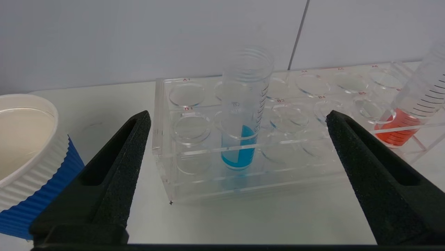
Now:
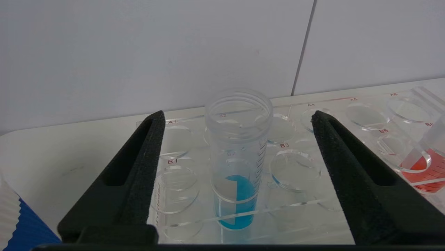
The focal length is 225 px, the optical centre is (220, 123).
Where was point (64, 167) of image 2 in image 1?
[83, 123]
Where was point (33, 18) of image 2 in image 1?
out of view
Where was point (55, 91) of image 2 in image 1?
[74, 54]
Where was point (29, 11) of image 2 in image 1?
out of view
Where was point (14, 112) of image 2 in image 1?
[35, 73]
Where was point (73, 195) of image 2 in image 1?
[93, 146]
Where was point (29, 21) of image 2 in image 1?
out of view
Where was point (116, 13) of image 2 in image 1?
out of view
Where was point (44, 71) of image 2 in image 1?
[66, 35]
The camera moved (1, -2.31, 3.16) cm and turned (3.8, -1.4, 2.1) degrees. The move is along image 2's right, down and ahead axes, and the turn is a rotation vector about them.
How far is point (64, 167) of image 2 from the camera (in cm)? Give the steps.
In image 1: (83, 123)
Lens distortion: small
Without the rotation = (83, 123) rotated by (-3.8, 1.4, -2.1) degrees = (90, 143)
Parallax in x = 90 - 64 = 26 px
Pixels from centre = 90 - 220 = -130 px
Depth = (focal length * move right - pixels from centre * move ahead) / parallax = (225 * 1 - (-130) * 3.16) / 26 = (225 - (-410.8)) / 26 = 635.8 / 26 = 24.5 cm
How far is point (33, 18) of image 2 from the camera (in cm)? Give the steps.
In image 1: out of view, so can't triangulate
Depth by eye ≈ 19.1 cm
